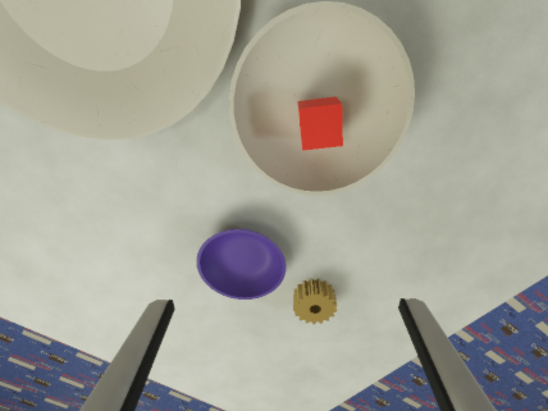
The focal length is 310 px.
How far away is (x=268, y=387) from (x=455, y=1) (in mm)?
414

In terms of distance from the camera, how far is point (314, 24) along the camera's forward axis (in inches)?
7.18

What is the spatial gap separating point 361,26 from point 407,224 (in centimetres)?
15.7

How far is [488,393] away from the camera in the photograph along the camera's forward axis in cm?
180.0

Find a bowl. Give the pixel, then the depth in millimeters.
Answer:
(322, 69), 203 millimeters

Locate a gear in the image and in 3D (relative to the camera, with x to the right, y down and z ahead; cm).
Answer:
(314, 296), at (3.7, 8.3, 27.5)

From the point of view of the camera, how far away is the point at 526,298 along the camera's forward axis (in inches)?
56.33

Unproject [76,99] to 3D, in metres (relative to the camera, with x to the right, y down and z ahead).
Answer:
(-0.130, -0.070, 0.211)

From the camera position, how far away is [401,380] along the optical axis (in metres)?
1.769

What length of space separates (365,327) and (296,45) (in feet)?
0.897

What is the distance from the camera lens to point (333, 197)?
250mm

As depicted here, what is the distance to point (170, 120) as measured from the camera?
20.8cm

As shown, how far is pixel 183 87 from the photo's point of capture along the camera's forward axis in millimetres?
201

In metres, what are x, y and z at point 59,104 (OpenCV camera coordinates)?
(-0.141, -0.066, 0.211)

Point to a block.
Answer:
[320,123]

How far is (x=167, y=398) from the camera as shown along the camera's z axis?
1.940 m
